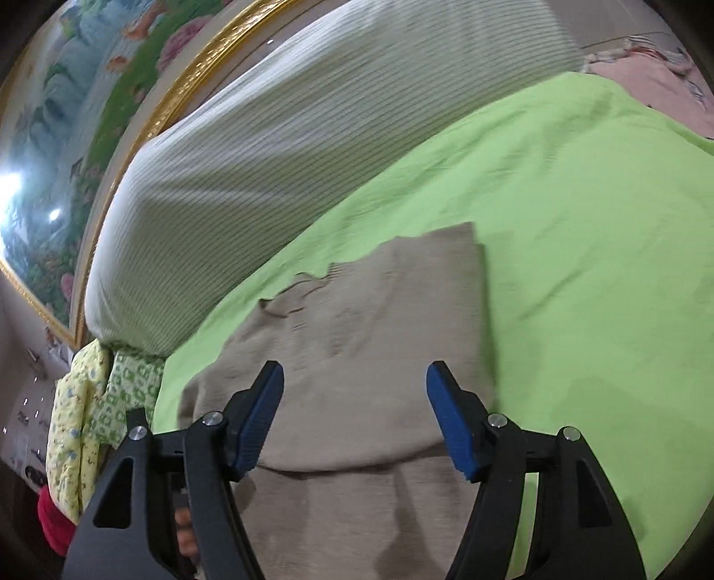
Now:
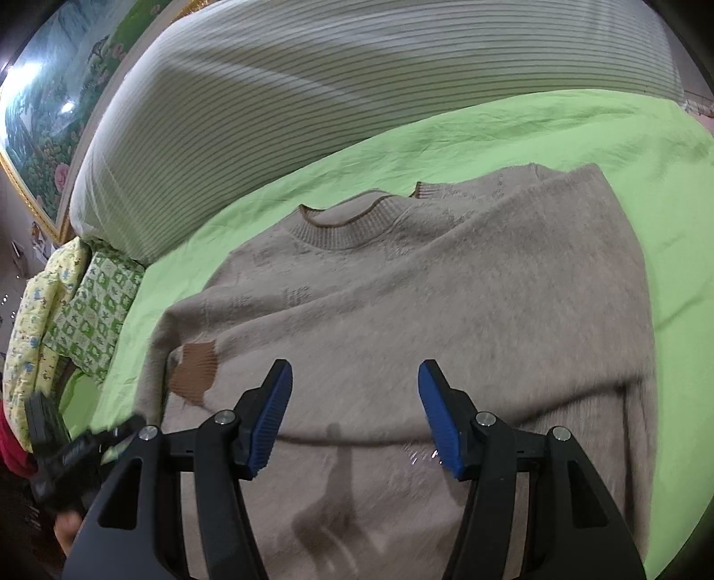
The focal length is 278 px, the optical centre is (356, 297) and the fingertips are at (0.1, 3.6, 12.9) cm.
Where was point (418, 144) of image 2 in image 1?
[345, 221]
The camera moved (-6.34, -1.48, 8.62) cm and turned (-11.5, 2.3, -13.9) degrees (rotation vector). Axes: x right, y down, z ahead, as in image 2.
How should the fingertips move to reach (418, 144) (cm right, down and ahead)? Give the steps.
Same point in image 1: (345, 221)
Lens distortion: too large to triangulate
Depth by eye ≈ 27.2 cm
Right of the camera ≈ 6.9 cm
Down from the camera ≈ -17.2 cm
Offset = (right, down, depth) - fingertips = (6.9, -17.2, 27.2) - (0.1, 3.6, 12.9) = (6.8, -20.8, 14.3) cm
Would closing now pinch that exact spot? no
